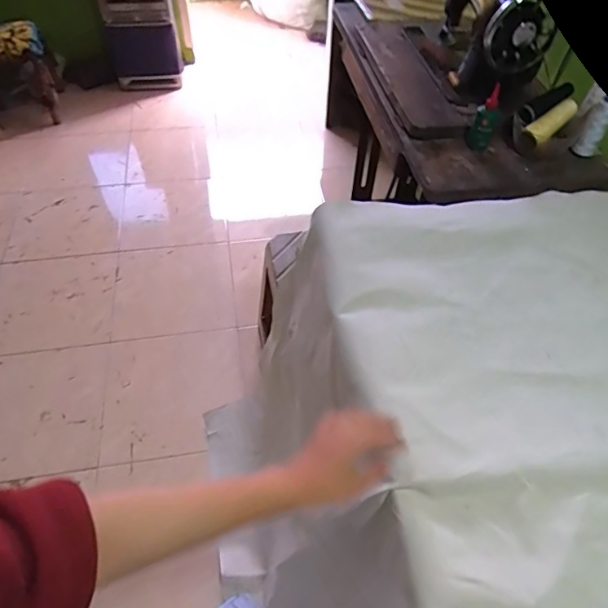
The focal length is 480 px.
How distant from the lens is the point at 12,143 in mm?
2035

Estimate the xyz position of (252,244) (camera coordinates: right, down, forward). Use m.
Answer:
(-0.187, -0.216, 1.723)

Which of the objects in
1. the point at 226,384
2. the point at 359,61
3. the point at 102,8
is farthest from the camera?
the point at 102,8

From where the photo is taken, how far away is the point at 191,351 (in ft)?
4.786

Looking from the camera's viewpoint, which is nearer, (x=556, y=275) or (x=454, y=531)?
(x=454, y=531)

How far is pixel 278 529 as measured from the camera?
3.617ft

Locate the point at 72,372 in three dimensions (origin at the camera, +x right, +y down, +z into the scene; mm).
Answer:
(-685, 203, 1409)

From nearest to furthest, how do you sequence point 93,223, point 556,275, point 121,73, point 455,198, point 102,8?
point 556,275 → point 455,198 → point 93,223 → point 102,8 → point 121,73

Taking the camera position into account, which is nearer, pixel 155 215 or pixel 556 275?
pixel 556 275

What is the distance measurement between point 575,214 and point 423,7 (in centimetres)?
82.9

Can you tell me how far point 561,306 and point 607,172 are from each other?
353mm

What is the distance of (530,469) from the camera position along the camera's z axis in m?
0.519

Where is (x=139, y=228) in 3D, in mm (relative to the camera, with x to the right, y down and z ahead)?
(-606, -278, 1761)

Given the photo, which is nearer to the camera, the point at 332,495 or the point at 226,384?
the point at 332,495

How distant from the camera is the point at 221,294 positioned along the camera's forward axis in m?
1.591

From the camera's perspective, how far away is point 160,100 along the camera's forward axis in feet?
7.353

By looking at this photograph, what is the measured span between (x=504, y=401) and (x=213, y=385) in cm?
94.8

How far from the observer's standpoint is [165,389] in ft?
4.511

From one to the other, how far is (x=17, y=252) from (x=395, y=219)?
1.444m

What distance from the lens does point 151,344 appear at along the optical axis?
1.474m

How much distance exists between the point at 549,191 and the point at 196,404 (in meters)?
1.007

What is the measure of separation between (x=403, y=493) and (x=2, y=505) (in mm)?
376

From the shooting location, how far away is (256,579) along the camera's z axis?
3.515ft
